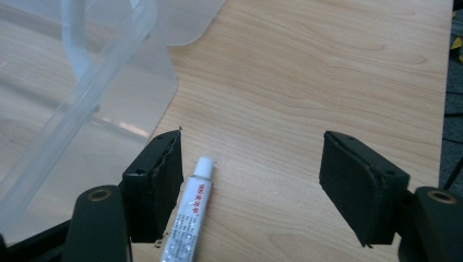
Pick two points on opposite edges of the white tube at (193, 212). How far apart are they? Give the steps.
Physical span ≈ 2.0 cm
Edge pixels: (179, 208), (204, 216)
Apparent span = √((204 − 179)² + (216 − 208)²) = 26 px
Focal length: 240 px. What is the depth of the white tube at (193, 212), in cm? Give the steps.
Distance from the camera = focal length × physical span / apparent span = 240 × 2.0 / 26 = 18.5 cm
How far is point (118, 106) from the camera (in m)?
0.233
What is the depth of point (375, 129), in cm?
22.0
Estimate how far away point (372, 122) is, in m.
0.223
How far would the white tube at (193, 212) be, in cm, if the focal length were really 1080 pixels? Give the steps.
Distance from the camera = focal length × physical span / apparent span = 1080 × 2.0 / 26 = 83.1 cm
